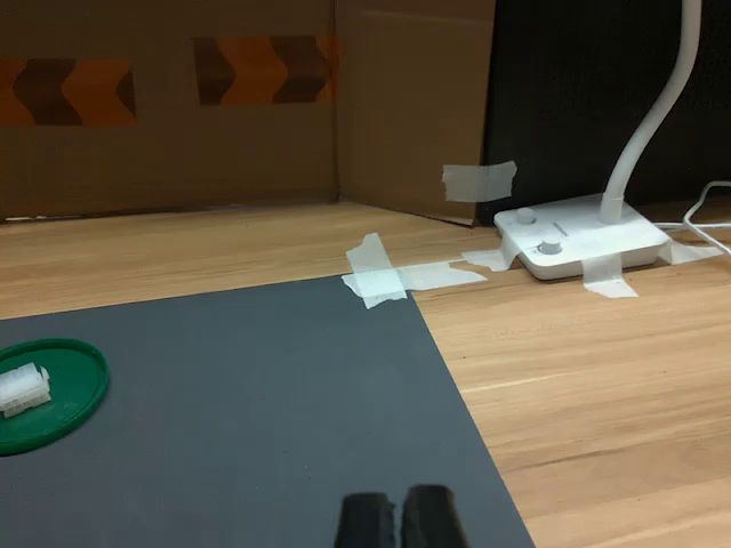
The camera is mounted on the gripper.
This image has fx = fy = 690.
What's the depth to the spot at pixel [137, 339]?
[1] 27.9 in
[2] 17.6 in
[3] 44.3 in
2

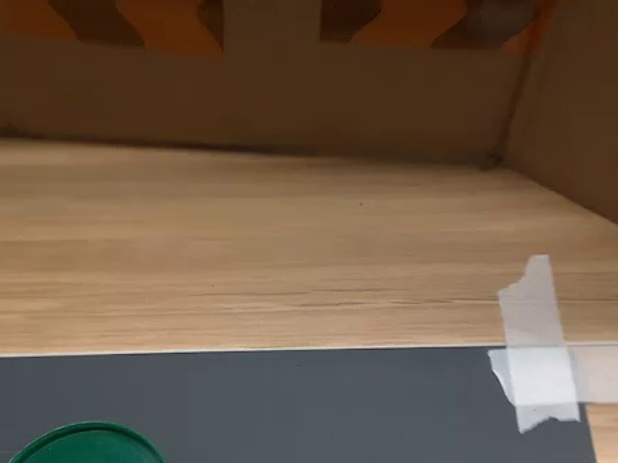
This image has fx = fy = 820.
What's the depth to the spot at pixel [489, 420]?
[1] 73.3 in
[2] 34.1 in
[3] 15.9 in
3

